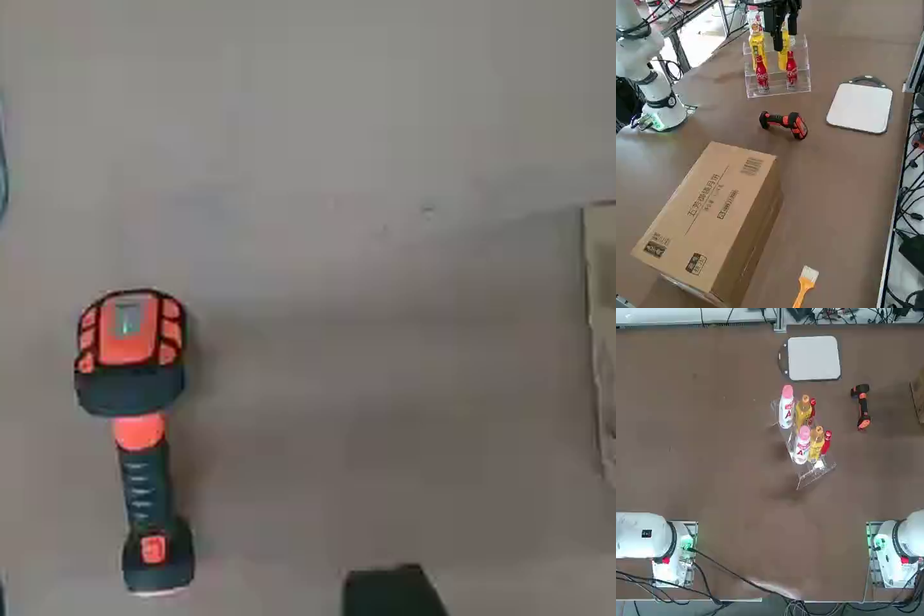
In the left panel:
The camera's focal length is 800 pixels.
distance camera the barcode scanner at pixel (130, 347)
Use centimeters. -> About 48.7 centimeters
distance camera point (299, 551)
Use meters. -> About 0.585 meters
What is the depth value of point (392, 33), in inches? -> About 21.5 inches
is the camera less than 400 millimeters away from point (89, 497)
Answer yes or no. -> No
